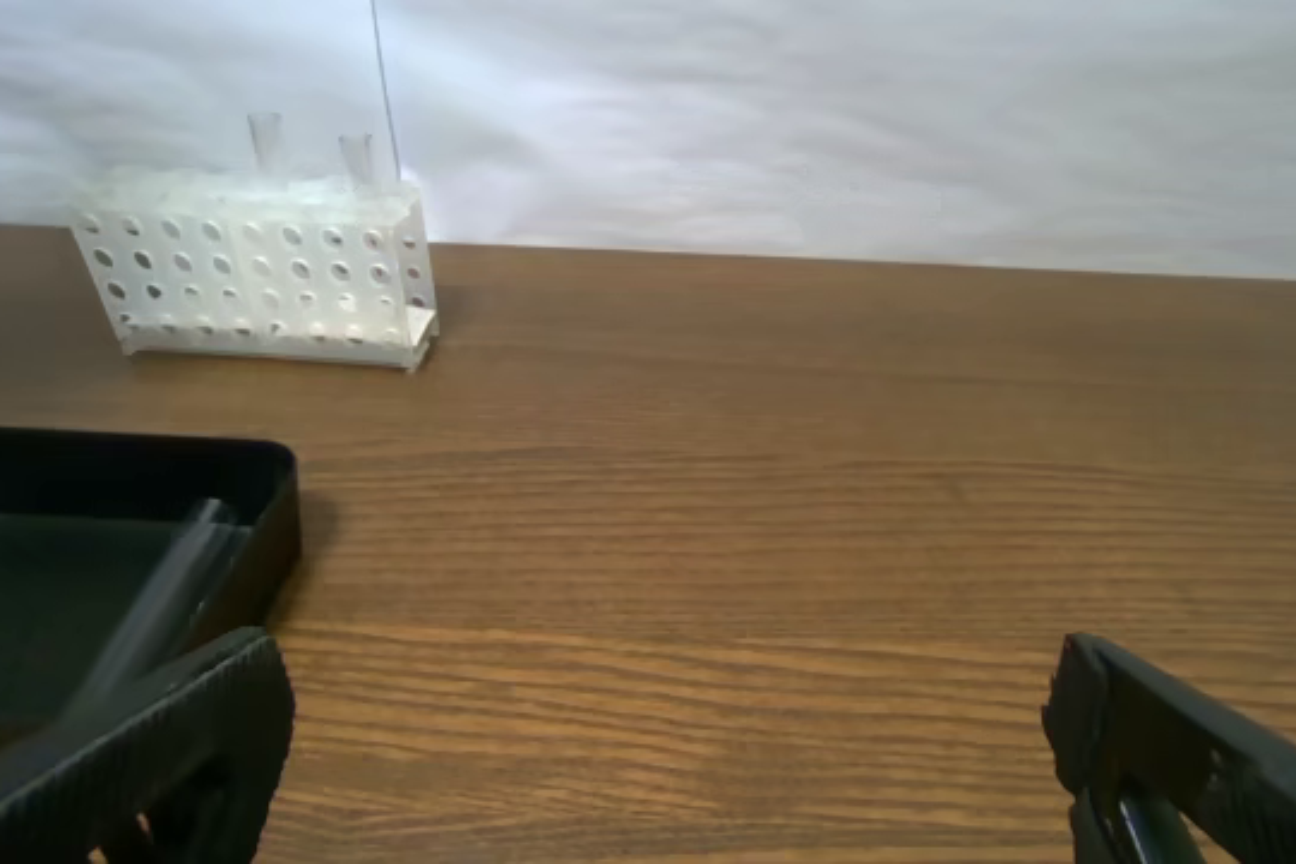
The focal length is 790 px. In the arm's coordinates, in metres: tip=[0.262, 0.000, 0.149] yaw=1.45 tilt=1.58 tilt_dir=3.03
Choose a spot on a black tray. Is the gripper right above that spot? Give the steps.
Black tray: at (27, 579)
Where the gripper would land: below the image
Offset right in the image ≈ -0.261 m
Offset up in the image ≈ 0.142 m
Image right, in the arm's axes = (cos(yaw), sin(yaw)) = (cos(1.45), sin(1.45)) = (0.121, 0.993)
Image up, in the arm's axes = (-sin(yaw), cos(yaw)) = (-0.993, 0.121)
Move = offset right × image right + offset up × image up = -0.261 × (0.121, 0.993) + 0.142 × (-0.993, 0.121) = (-0.173, -0.242) m
New position = tip + move = (0.262, 0.000) + (-0.173, -0.242) = (0.089, -0.242) m
Distance to move = √((-0.173)² + (-0.242)²) = 0.297 m
Lined up (within 0.02 m)? 0.297 ≥ 0.02, so no
